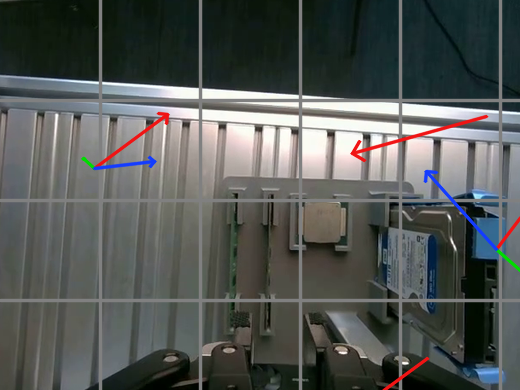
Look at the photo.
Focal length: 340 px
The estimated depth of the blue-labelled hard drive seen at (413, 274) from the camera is 10.9 inches.
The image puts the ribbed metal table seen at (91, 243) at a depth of 14.2 inches.
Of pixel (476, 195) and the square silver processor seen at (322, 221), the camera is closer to pixel (476, 195).
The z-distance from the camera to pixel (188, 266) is 14.2 inches.
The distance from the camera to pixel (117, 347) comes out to 14.1 inches.
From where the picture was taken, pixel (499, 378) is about 7.9 inches away.
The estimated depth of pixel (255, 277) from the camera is 14.0 inches.
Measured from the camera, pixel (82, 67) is 47.8 inches away.
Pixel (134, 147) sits 14.4 inches from the camera.
